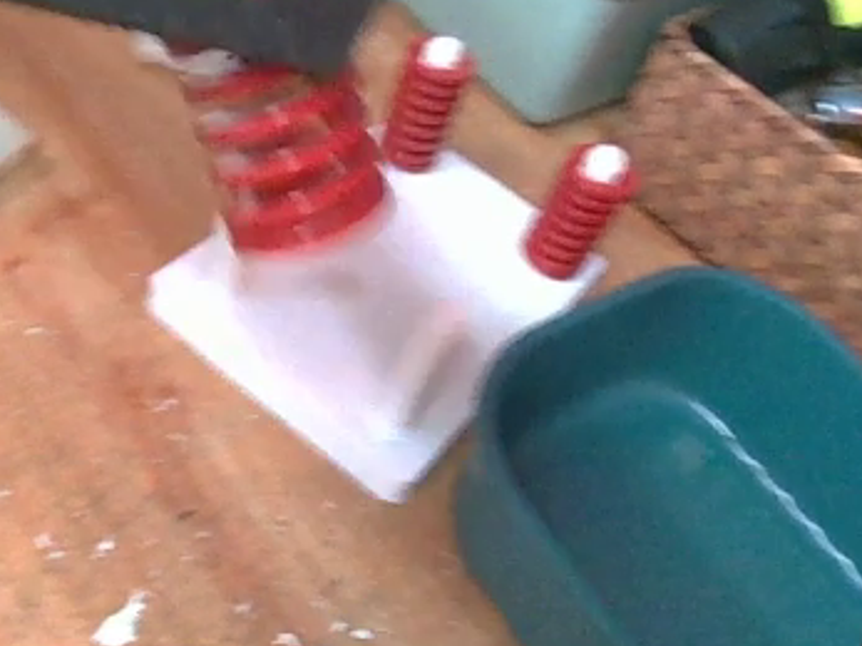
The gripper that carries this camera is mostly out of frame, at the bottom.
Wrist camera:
1. Tell me whether the large red spring at pixel (289, 140) is above or below the gripper axis in the wrist view, and how far. Roughly is fine.
3 cm up
2. how far do I still have to push forward to be even with the large red spring at pixel (289, 140)
Roughly is fine.
Approximately 7 cm
3. Is the teal tray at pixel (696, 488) still farther away than 40 cm along the line the tool tip is pointing? Yes or no?
No
